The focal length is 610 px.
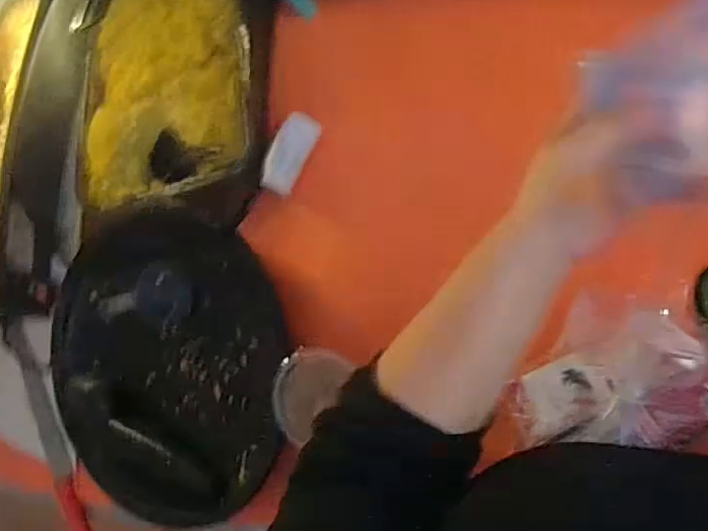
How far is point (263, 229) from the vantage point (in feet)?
2.084

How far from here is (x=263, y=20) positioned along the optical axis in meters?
0.700

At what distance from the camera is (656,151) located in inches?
12.24

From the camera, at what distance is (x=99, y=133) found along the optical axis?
0.737 m

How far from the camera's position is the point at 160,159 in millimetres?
706

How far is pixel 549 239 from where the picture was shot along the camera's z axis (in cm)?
33.6
